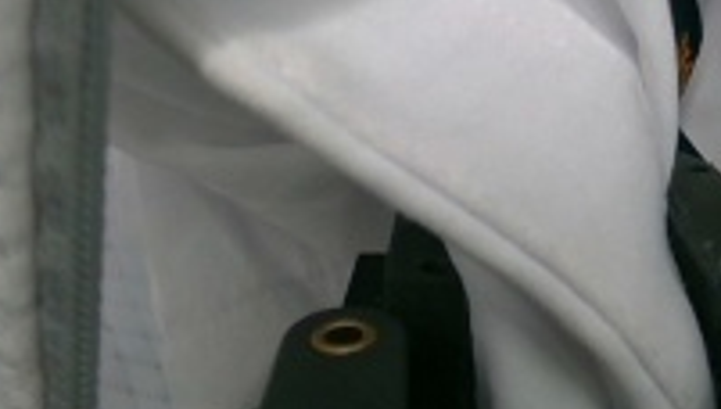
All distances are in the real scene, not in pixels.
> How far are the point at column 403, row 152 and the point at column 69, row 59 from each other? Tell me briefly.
They're about 3.0 cm apart.
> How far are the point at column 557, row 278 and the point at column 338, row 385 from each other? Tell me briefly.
They're about 2.3 cm apart.
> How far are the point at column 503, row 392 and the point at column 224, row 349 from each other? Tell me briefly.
They're about 8.2 cm apart.
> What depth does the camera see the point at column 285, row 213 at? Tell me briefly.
I'd estimate 12.6 cm.
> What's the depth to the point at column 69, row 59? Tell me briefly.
It's roughly 6.9 cm from the lens.
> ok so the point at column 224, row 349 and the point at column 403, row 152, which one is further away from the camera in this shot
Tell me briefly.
The farther one is the point at column 224, row 349.
